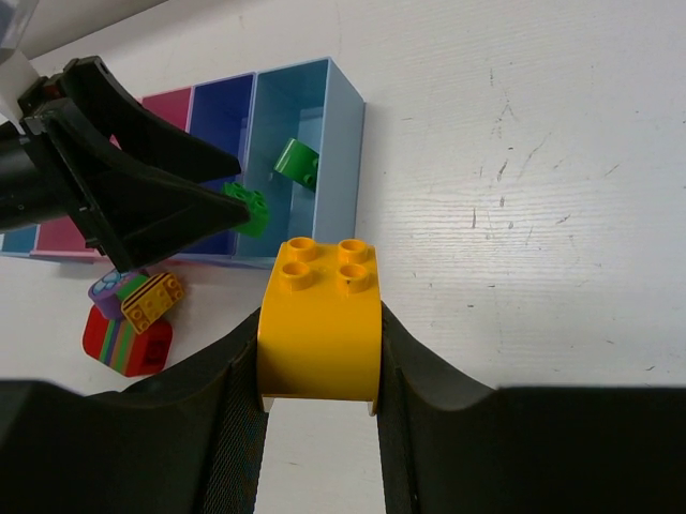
pixel (524, 352) camera range: 30.5 cm
distance from camera to pixel (154, 235): 26.0 cm
pixel (180, 32)–pixel (224, 435) distance: 59.0 cm
further back: pixel (224, 435) or pixel (75, 51): pixel (75, 51)
